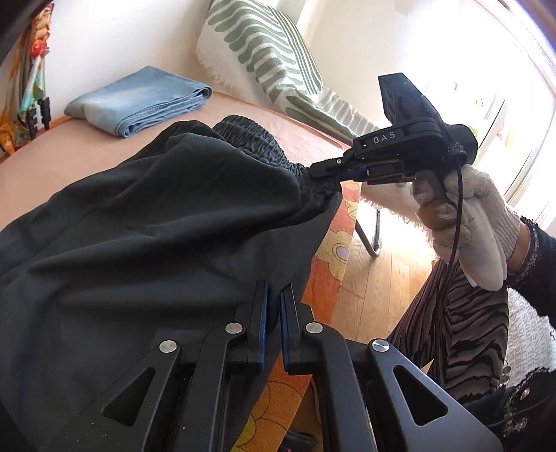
Give me the depth of the spot at (234, 289).
13.6 centimetres from the camera.
Give me the depth of the spot at (138, 350).
9.2 centimetres from the camera.
Give me the depth of the spot at (221, 59).
48.3 centimetres from the camera.
